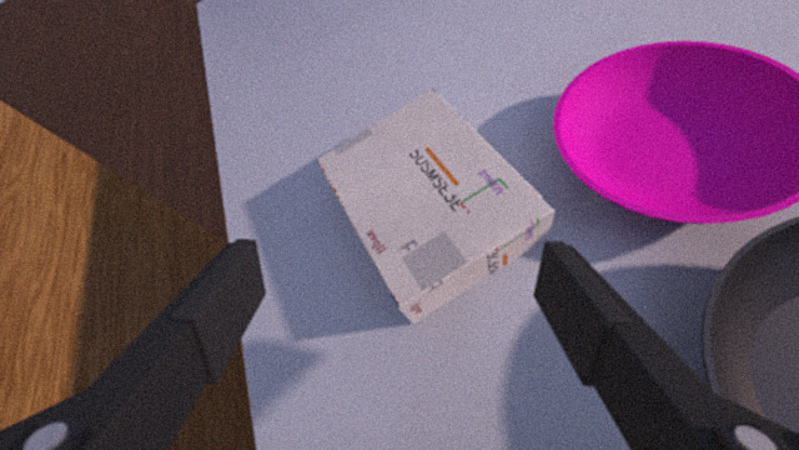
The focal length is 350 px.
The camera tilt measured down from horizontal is 58 degrees.
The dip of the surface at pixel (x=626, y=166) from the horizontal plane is 0 degrees.
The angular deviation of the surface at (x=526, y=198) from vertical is 90 degrees.
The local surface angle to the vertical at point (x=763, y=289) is 54 degrees.
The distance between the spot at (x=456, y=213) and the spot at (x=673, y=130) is 4.9 inches.
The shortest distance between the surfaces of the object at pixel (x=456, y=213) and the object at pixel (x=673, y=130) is 0.8 inches.
